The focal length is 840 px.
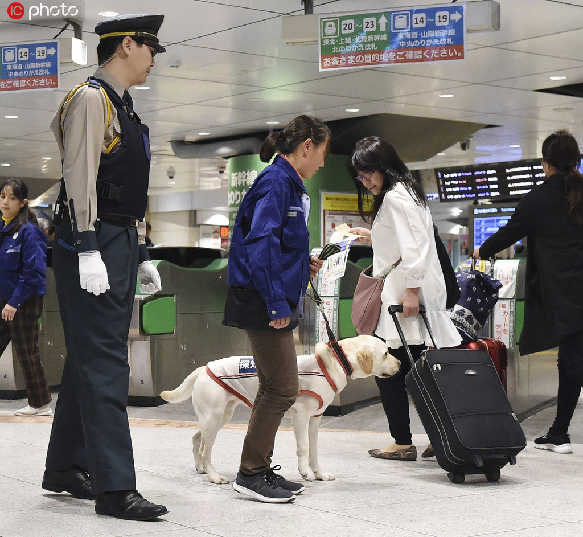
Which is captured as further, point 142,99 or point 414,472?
point 142,99

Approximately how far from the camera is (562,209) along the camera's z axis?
4.55 meters

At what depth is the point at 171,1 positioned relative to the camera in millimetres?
6430

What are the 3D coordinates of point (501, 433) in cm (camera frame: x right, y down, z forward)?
(96, 75, 382)

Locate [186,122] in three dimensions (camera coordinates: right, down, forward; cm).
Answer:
(-150, -208, 1196)

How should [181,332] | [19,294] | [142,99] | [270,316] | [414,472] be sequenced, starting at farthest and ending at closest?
1. [142,99]
2. [181,332]
3. [19,294]
4. [414,472]
5. [270,316]

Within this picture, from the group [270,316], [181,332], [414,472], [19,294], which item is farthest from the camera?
[181,332]

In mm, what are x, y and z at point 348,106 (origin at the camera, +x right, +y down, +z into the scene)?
(723, -2065, 10719)

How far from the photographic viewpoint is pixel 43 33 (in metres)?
7.37

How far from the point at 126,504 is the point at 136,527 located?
96mm

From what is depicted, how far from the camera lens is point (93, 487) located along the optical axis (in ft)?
9.95

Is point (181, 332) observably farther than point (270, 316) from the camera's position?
Yes

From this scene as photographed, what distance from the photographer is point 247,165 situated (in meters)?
12.9

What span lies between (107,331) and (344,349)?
1282 millimetres

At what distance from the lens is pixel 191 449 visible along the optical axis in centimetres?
472

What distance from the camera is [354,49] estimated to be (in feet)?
19.6

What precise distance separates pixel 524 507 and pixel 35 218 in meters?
4.43

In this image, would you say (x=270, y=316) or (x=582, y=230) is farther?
(x=582, y=230)

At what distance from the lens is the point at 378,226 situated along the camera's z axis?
13.9 feet

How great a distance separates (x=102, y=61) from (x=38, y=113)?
27.5 feet

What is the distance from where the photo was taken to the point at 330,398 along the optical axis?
12.5ft

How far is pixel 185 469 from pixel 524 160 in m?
13.4

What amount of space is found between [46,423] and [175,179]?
14.3 meters
